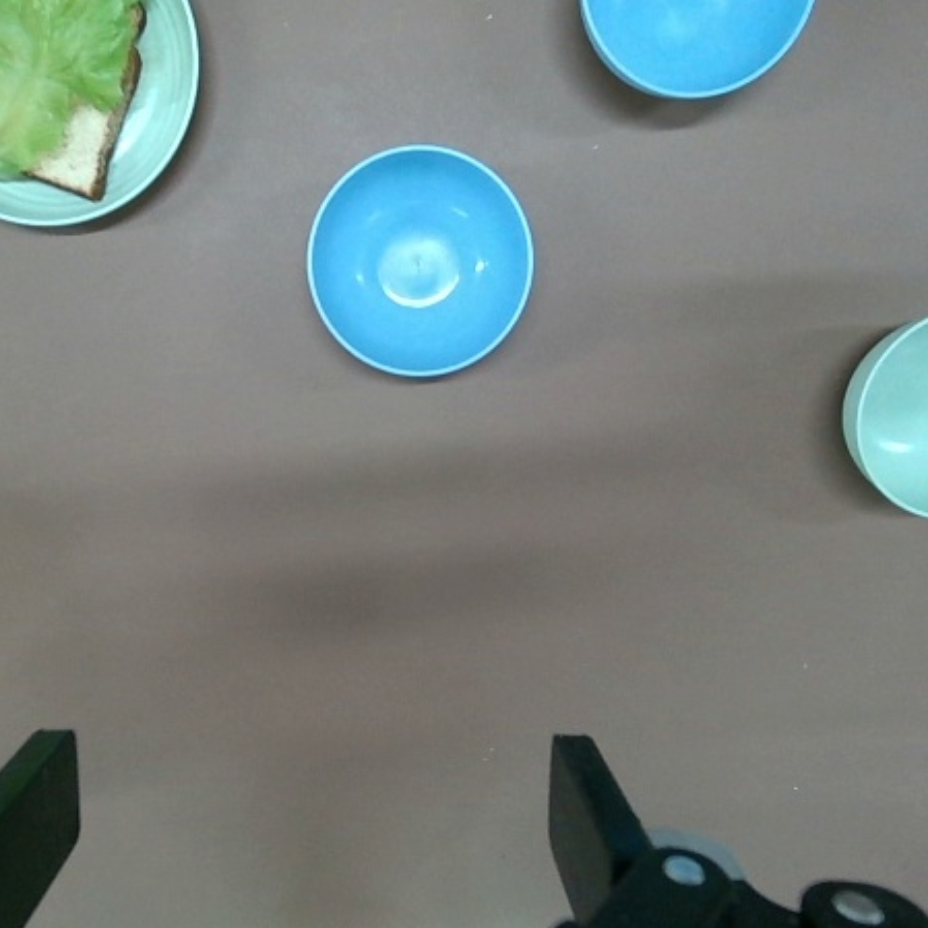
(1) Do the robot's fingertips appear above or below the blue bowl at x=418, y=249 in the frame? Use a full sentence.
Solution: The robot's fingertips appear below the blue bowl at x=418, y=249 in the frame.
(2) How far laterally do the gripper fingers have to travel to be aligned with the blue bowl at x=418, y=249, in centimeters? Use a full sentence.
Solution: Compared with the fingertips, the blue bowl at x=418, y=249 sits off to the side by 4.2 cm to the right.
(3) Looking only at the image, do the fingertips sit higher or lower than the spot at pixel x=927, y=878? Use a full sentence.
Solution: The fingertips are higher in the image.
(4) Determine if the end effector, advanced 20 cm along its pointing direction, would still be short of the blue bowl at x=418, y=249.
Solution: Yes.
